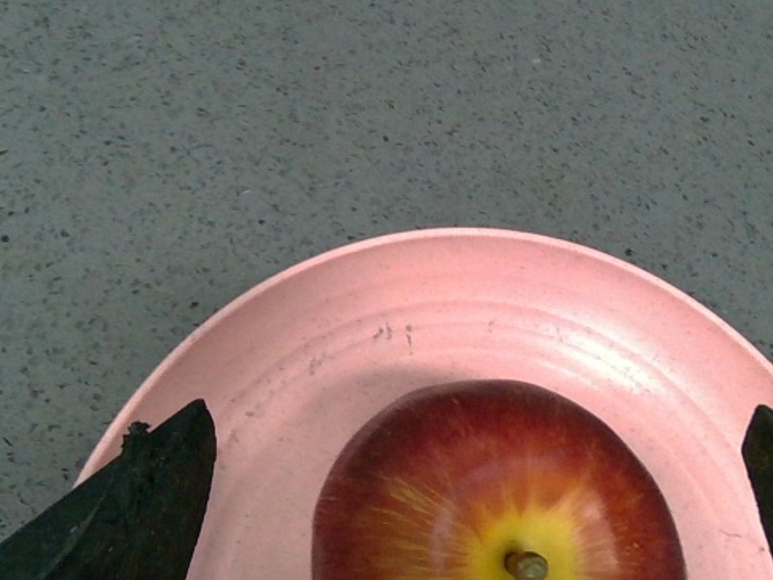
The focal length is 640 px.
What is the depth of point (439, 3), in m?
0.277
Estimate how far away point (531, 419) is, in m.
0.125
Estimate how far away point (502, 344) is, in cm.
20.5
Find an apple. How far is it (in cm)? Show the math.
Position in the image: (496, 537)
Edges: (313, 532), (676, 532)
Size in pixels = 676 - 313 = 363 px
True size ≈ 7.1 cm
Depth = focal length · true size / size in pixels = 640 · 7.1 / 363 = 12.5 cm
